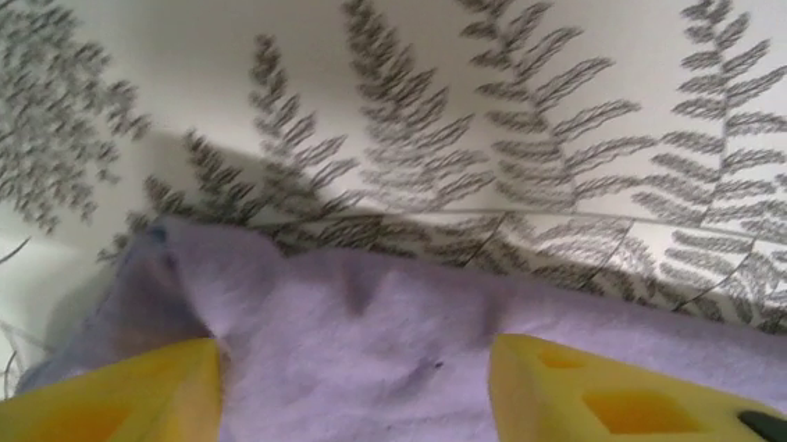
Query: How far are you from the lavender cloth at 356,349? Measure from the fingertips. Answer in metres.
Result: 0.003 m
